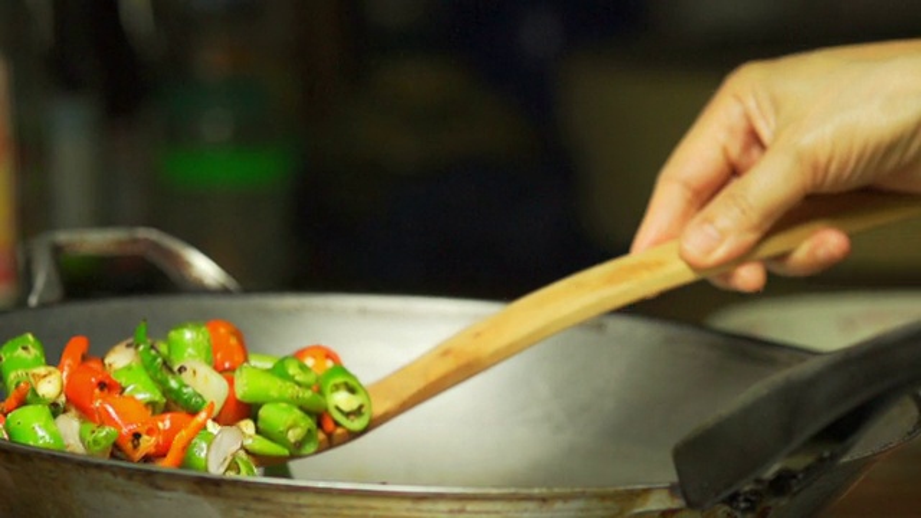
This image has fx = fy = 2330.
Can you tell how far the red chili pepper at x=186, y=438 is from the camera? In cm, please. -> 78.9 cm
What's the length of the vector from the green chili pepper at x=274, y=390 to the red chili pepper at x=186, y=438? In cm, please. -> 5.2 cm
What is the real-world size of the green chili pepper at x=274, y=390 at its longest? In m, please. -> 0.034 m
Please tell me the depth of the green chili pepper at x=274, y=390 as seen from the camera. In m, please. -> 0.832 m
